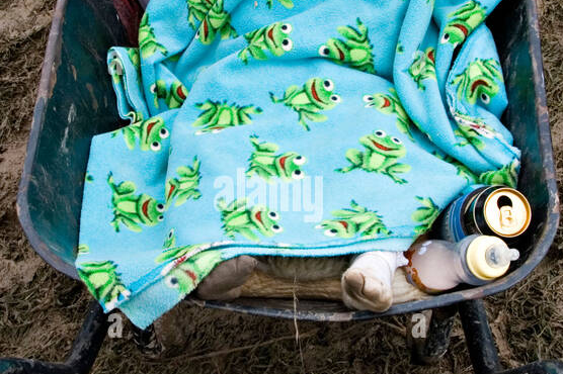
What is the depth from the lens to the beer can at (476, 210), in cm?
151.7
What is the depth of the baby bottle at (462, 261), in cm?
151.6
